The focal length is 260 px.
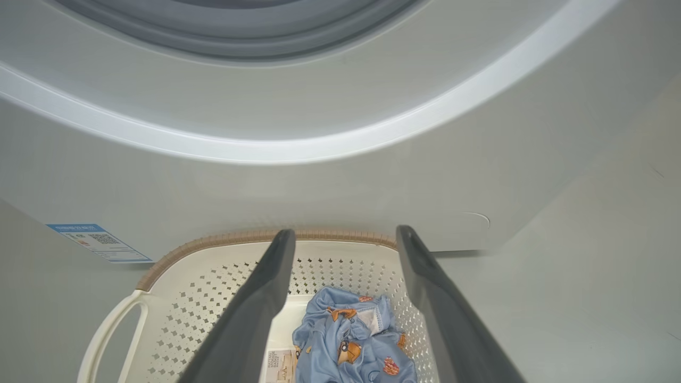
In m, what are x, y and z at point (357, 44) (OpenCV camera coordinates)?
(0.012, -0.106, 0.170)

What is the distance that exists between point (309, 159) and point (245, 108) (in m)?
0.065

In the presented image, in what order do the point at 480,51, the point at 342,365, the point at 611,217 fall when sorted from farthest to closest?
the point at 611,217 → the point at 342,365 → the point at 480,51

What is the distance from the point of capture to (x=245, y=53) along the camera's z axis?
0.174m

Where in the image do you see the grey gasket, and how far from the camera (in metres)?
[240,32], 0.167 metres

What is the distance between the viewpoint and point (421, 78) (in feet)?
0.623

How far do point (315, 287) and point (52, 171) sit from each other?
1.032ft

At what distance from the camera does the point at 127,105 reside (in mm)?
204

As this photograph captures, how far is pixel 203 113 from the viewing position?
211 millimetres

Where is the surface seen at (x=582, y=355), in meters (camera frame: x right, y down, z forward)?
(0.394, 0.245, 0.399)

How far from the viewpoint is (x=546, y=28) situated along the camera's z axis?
16.2 cm

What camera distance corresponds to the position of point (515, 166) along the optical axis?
0.241 metres

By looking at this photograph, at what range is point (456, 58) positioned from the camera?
0.178 meters

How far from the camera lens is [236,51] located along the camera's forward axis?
6.84 inches

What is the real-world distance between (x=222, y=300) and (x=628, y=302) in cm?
72.4

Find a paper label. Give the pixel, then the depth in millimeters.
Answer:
[277, 364], 329 millimeters

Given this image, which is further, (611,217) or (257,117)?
(611,217)

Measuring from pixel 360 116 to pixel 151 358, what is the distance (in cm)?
29.7

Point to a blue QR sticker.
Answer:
(98,241)

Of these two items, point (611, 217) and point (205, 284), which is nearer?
point (205, 284)
